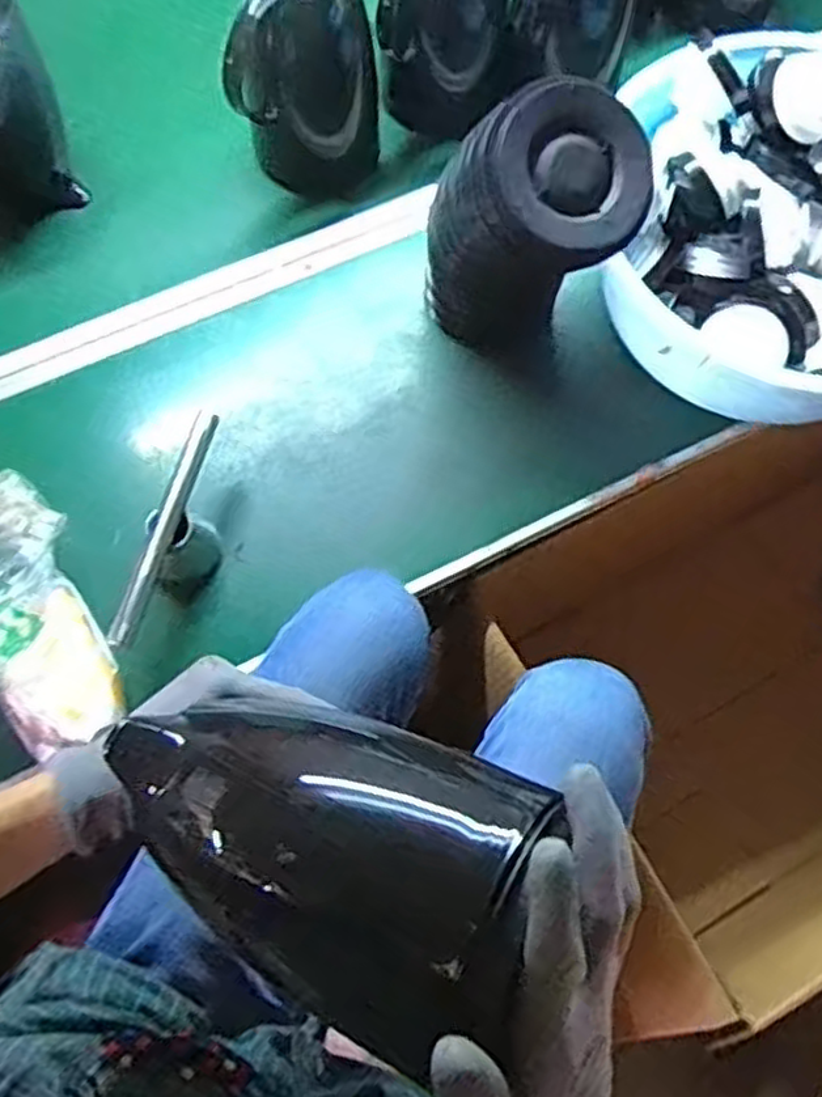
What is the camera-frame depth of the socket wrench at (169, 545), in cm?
69.2
